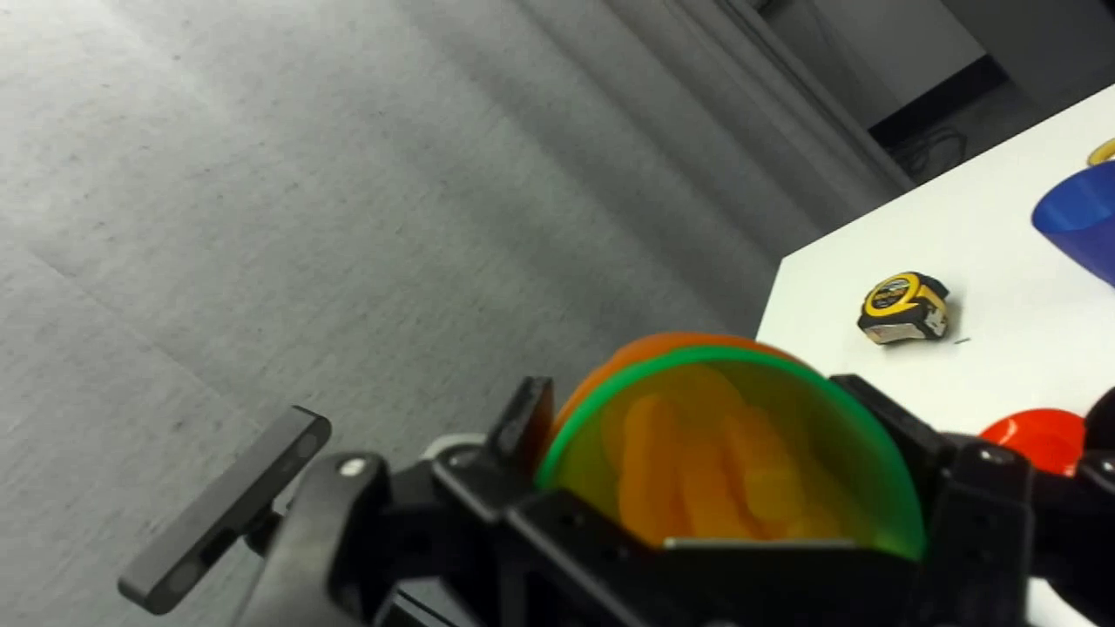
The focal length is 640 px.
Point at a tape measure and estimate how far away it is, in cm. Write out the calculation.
Position in the image: (905, 306)
Edge pixels: (900, 273), (906, 340)
Apparent size = √((906 − 900)² + (340 − 273)²) = 67 px
Real size ≈ 7.3 cm
Depth = focal length × real size ÷ apparent size = 640 × 7.3 ÷ 67 = 69.7 cm
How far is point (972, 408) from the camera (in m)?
0.54
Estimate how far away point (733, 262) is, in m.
1.68
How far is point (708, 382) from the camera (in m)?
0.14
